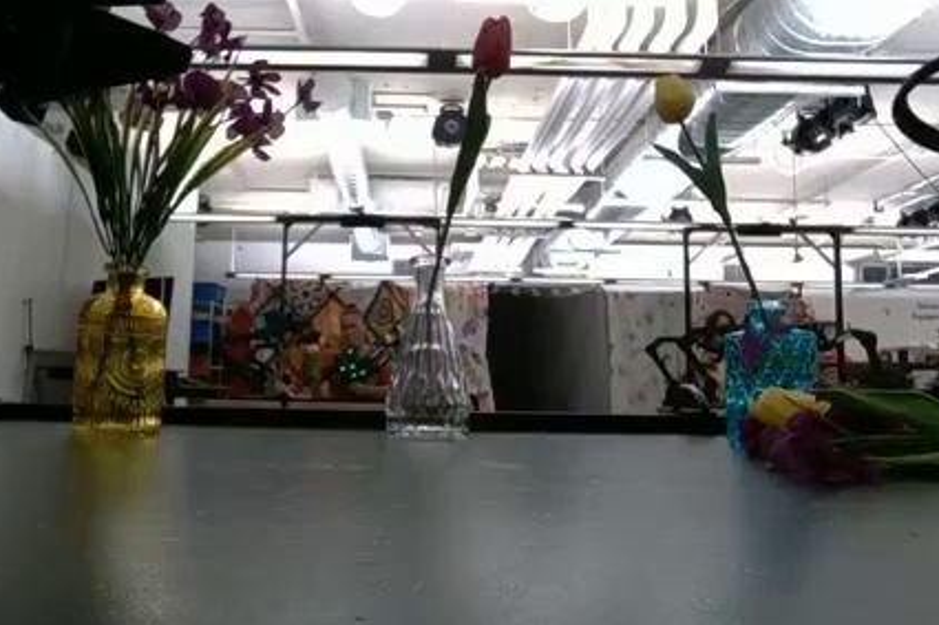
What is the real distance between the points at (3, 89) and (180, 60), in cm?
8.7
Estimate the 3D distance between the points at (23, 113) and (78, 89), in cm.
4.1
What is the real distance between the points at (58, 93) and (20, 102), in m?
0.03
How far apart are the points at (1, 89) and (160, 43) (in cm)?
8.1
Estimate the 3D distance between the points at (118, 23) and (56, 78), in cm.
3.5
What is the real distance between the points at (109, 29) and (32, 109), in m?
0.06
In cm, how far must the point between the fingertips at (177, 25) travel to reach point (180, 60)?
2.5
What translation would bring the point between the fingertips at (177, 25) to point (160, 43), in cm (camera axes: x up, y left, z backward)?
0.2, 1.5, -2.3
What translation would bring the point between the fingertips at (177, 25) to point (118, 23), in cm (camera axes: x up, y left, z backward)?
1.1, 3.3, -2.4
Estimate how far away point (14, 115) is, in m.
0.34
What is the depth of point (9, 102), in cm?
32.6
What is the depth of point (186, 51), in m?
0.31
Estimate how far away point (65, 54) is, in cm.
30.5
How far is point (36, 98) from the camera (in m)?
0.32
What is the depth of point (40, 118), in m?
0.35
